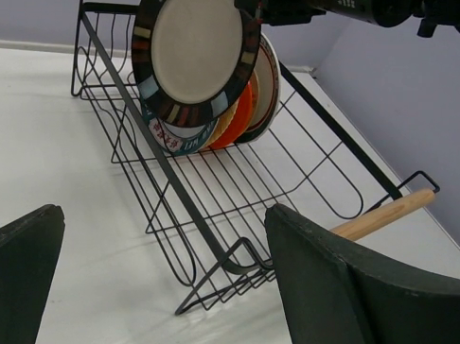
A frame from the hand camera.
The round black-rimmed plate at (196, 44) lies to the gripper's right.
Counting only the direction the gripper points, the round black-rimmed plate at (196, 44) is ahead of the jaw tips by 34 cm.
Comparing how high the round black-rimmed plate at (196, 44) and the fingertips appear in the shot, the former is higher.
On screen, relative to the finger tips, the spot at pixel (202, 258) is lower.
